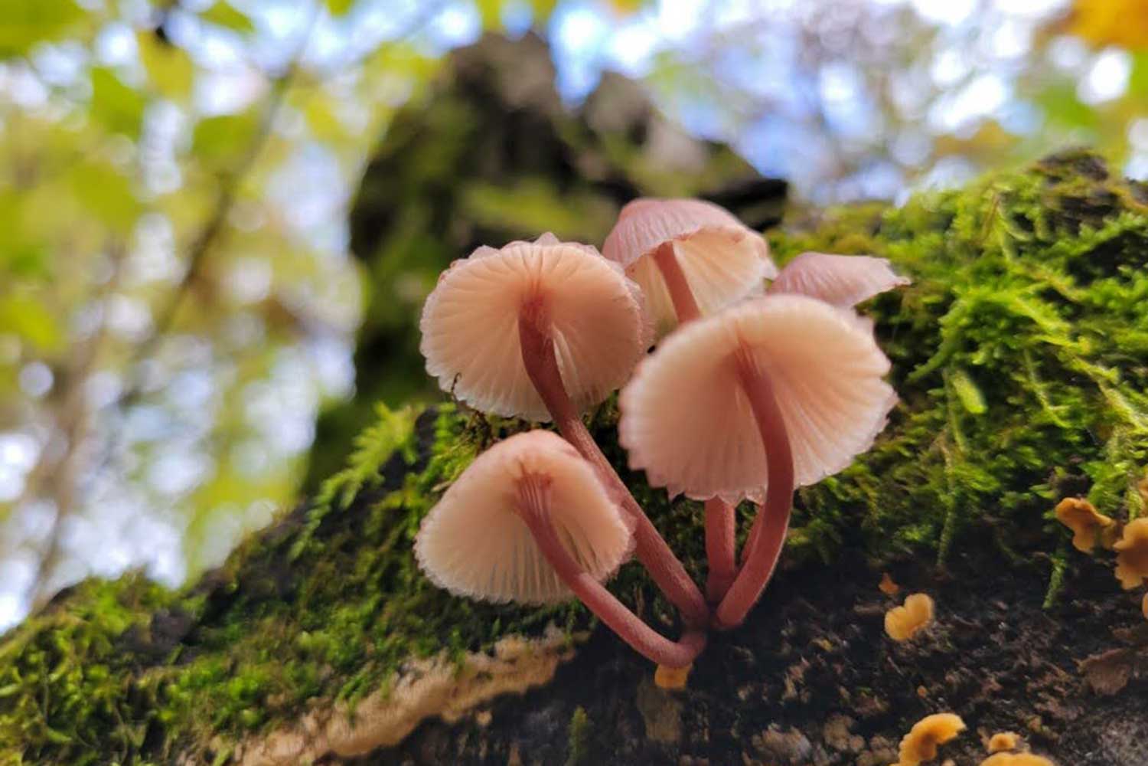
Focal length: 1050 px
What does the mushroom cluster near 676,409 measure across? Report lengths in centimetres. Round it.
about 5 cm
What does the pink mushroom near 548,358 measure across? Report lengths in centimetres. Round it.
about 2 cm
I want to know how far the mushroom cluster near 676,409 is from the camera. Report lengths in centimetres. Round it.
about 9 cm
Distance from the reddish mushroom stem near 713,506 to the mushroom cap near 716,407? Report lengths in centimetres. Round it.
about 1 cm
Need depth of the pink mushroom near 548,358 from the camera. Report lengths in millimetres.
about 100 mm
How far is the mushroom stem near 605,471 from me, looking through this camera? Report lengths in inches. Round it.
about 4 in
